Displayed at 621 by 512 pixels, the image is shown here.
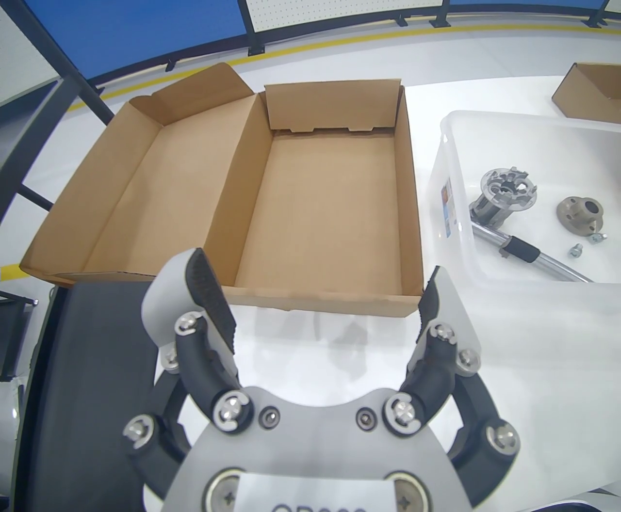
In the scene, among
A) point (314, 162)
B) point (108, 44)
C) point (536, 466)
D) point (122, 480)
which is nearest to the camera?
point (536, 466)

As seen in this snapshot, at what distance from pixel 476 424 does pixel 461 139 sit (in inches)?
11.70

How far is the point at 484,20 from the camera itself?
1314 millimetres

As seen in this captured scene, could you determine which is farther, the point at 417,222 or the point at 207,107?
the point at 207,107

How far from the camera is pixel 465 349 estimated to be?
81 mm

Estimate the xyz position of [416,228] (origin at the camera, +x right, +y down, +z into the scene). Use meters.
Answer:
(0.109, -0.029, 0.227)

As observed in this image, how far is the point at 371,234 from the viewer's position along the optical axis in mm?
301

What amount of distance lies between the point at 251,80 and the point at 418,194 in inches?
68.52

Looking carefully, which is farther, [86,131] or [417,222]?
[86,131]

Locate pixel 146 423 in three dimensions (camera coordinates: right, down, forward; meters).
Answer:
(-0.049, 0.051, 0.068)

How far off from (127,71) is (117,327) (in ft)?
7.437

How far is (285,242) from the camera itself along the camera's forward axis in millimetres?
315

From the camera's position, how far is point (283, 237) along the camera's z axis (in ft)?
1.044

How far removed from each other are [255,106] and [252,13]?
1873mm

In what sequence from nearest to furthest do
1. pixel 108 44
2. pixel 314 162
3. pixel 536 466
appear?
pixel 536 466 → pixel 314 162 → pixel 108 44

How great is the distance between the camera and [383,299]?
0.185 metres

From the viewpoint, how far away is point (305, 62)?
1517mm

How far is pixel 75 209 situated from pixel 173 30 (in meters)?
2.001

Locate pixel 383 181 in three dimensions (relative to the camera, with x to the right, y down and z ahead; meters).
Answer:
(0.114, -0.111, 0.334)

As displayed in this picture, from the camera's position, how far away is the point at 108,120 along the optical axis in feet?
1.226

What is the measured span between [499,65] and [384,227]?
1.679 m

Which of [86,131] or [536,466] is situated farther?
[86,131]

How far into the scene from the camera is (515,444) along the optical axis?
5.9cm
